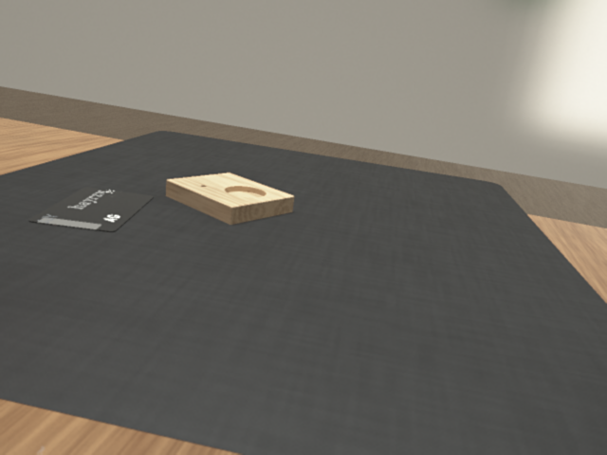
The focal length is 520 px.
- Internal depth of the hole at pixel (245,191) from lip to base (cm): 0.5
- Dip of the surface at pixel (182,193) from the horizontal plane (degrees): 90
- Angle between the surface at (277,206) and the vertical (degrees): 0
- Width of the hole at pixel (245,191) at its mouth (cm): 3.2
